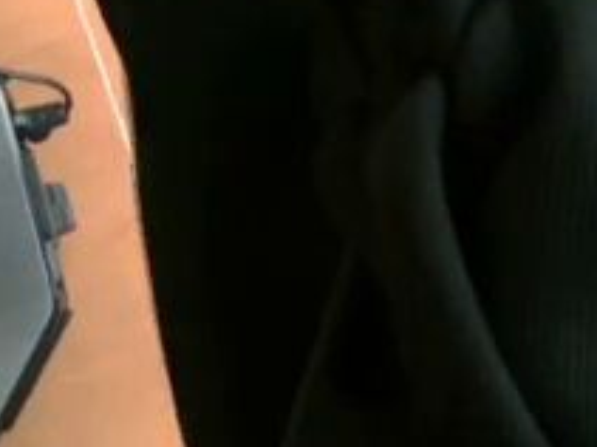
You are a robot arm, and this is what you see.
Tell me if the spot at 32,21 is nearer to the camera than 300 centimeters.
Yes.
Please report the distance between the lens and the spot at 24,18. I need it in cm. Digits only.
118.1
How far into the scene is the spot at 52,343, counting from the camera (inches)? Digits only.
38.0
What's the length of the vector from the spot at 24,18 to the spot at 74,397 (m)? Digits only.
0.472
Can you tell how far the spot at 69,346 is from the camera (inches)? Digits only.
45.8
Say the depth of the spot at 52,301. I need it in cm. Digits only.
94.2
